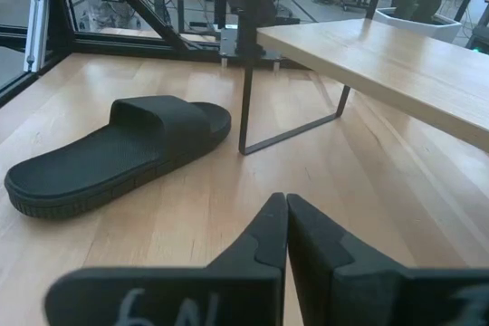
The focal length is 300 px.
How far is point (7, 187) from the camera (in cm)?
24.0
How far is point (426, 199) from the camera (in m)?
0.336
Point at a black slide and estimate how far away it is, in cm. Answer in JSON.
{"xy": [163, 130], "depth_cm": 29.4}
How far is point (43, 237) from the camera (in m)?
0.240
